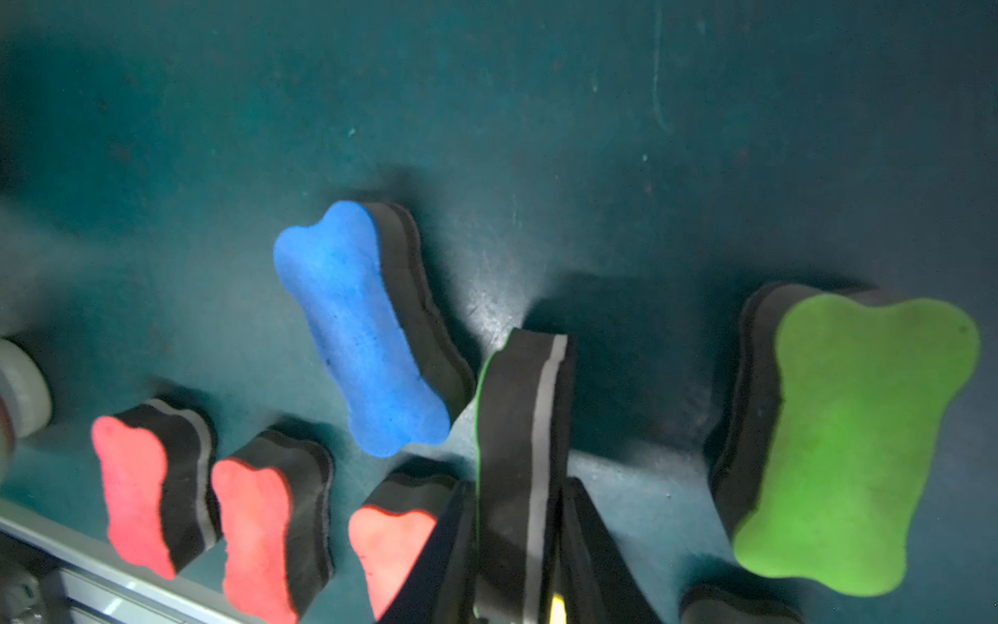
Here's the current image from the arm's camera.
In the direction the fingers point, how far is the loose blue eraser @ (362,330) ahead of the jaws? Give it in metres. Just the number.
0.028
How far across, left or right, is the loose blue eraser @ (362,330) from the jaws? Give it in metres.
0.048 to the left
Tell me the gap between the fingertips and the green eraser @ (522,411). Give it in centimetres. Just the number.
3.0
